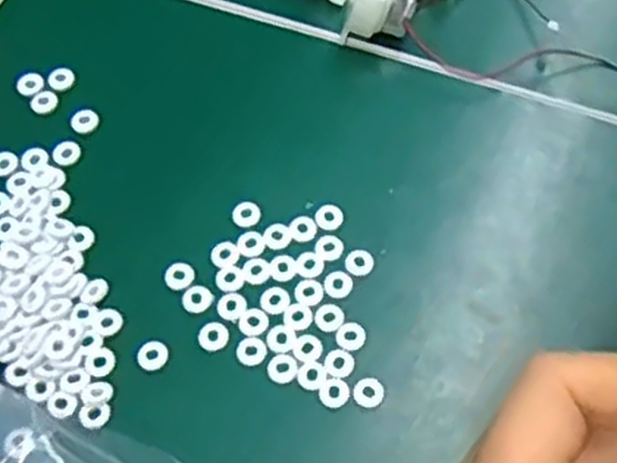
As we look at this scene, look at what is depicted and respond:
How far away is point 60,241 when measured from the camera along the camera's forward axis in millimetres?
330

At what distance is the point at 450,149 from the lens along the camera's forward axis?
0.35 meters

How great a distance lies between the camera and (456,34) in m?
0.39

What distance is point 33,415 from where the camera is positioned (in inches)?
11.89

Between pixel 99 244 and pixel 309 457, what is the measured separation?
0.12 m

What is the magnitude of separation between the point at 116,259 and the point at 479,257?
0.14 m

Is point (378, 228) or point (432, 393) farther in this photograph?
point (378, 228)

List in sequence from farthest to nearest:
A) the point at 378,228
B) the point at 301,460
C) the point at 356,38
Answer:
the point at 356,38
the point at 378,228
the point at 301,460

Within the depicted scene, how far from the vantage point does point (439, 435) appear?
293 millimetres

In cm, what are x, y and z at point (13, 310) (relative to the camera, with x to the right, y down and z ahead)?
(-10.7, 2.9, 31.6)

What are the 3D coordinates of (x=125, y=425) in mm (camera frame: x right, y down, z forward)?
(-63, 67, 299)

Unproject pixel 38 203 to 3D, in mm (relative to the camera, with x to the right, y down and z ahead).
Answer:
(-105, -11, 339)

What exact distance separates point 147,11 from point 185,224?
0.361 feet

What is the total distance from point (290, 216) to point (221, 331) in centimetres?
5.3

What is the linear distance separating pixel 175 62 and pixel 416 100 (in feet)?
0.34

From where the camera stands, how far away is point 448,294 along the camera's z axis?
12.56 inches

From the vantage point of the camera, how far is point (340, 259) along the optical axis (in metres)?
0.32

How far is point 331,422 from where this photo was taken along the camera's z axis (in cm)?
29.6

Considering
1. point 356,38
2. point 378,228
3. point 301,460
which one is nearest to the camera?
point 301,460

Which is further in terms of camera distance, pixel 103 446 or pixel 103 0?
pixel 103 0

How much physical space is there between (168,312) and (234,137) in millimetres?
80

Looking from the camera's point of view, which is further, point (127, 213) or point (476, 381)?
point (127, 213)

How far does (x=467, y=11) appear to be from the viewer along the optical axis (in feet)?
1.26
